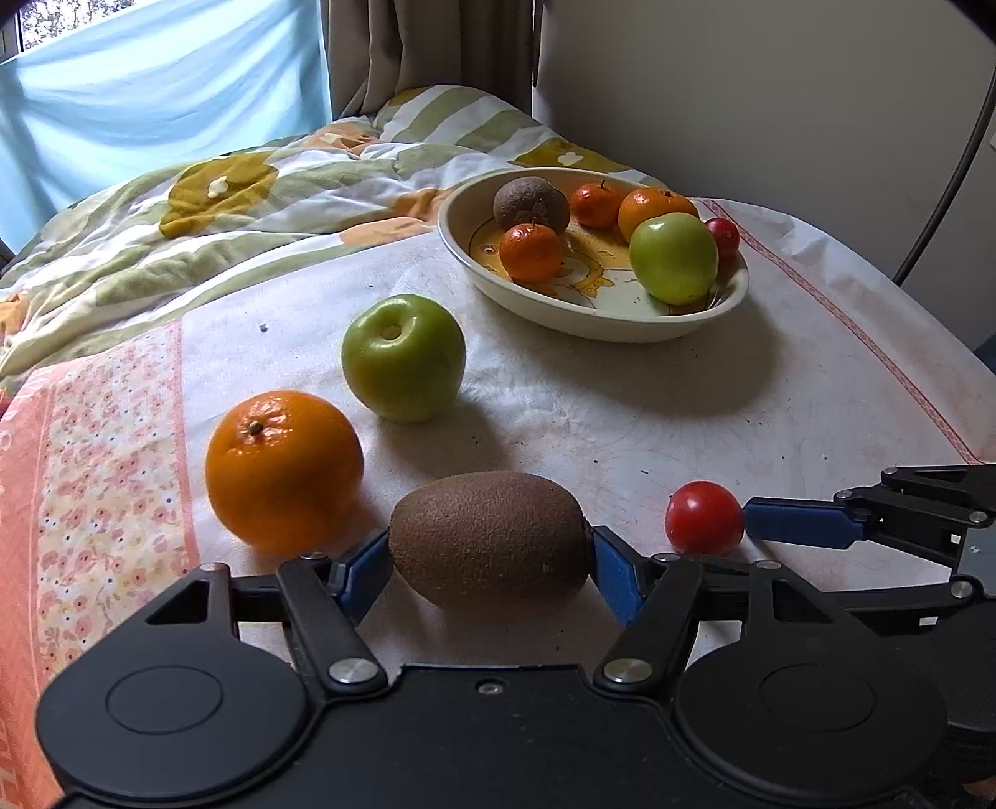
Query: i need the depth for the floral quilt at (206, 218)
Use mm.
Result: Approximately 645 millimeters.
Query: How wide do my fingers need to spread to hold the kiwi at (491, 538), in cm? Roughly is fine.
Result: About 4 centimeters across.
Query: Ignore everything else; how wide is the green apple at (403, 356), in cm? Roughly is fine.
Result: 5 centimeters
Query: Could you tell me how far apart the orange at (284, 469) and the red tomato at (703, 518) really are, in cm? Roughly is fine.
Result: 15 centimeters
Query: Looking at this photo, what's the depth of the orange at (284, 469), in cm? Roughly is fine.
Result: Around 14 centimeters.
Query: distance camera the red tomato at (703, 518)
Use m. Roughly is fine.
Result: Depth: 0.16 meters.
